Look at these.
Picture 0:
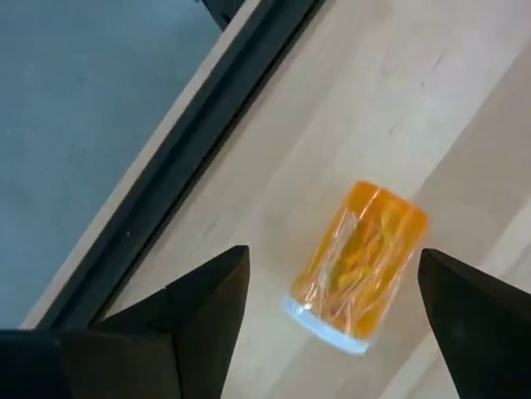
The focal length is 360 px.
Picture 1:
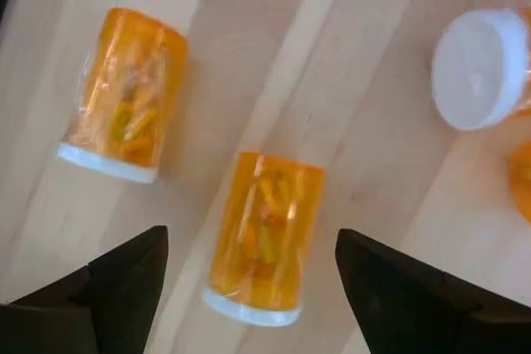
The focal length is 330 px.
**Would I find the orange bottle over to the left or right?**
left

